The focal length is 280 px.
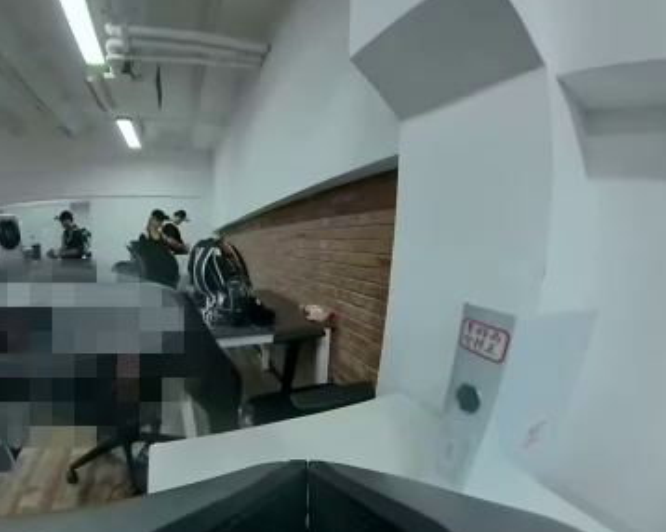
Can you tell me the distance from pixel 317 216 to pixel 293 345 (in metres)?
0.77

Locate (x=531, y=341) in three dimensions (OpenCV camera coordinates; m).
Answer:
(0.181, 0.061, 0.221)

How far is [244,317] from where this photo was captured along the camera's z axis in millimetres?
1288

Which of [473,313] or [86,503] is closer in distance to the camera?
[473,313]

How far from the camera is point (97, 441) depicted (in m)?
1.16

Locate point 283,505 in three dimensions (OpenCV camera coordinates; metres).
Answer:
(-0.017, 0.082, 0.075)

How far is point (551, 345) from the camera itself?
0.24 metres

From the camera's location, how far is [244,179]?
8.842 ft

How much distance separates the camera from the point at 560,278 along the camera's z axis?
0.42 metres

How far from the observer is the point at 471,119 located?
561 millimetres

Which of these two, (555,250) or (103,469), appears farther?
(103,469)

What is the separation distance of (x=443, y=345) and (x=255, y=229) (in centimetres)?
256.3

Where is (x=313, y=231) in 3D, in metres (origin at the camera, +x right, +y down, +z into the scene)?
(-0.114, -0.205, 1.678)

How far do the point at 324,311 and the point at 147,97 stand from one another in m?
3.58

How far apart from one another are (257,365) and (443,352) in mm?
2266

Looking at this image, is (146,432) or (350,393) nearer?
(350,393)

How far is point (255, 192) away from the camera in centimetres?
232.1

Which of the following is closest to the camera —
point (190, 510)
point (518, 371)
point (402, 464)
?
point (190, 510)

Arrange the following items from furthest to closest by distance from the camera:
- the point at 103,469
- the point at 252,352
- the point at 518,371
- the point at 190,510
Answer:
the point at 252,352 → the point at 103,469 → the point at 518,371 → the point at 190,510

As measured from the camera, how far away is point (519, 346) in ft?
0.70

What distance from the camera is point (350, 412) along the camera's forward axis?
23.30 inches

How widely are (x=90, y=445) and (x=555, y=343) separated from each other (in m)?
2.12

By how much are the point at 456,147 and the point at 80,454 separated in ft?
7.21
